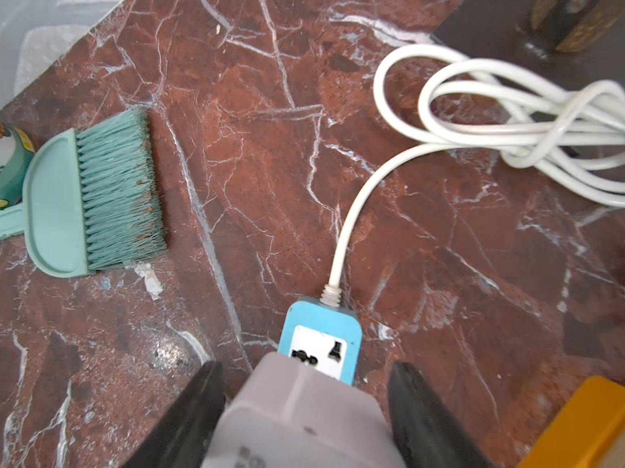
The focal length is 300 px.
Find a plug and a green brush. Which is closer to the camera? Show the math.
Plug: at (321, 332), depth: about 18.8 cm
Green brush: at (85, 215), depth: about 24.5 cm
Compare the depths: 18.8 < 24.5
Answer: plug
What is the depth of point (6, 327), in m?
0.242
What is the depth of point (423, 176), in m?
0.231
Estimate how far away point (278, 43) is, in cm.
26.7
